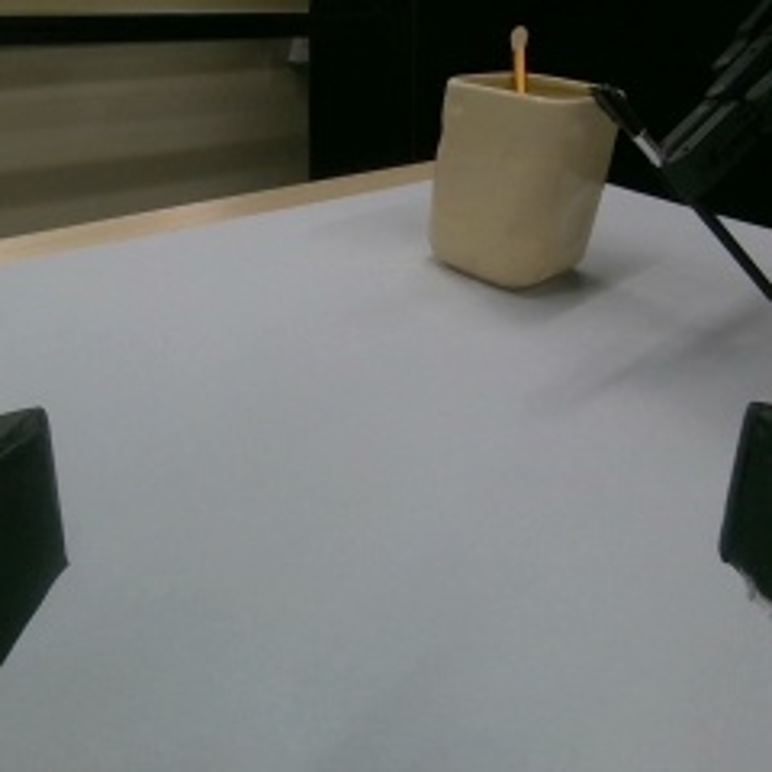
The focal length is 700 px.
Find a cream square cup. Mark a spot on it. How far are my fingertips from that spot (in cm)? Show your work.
Where the fingertips would meet: pixel (382, 433), depth: about 11.4 cm
Cream square cup: pixel (529, 143), depth: about 37.1 cm
Forward = object depth - fingertip depth = 37.1 - 11.4 = 25.7 cm
Right of the fingertips: about 10.0 cm
Down from the fingertips: about -13.8 cm
Distance = sqrt(forward^2 + right^2 + down^2) = sqrt(25.7^2 + 10.0^2 + (-13.8)^2) = 30.8 cm
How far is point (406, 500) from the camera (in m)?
0.26
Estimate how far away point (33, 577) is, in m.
0.08
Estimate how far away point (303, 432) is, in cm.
28.8
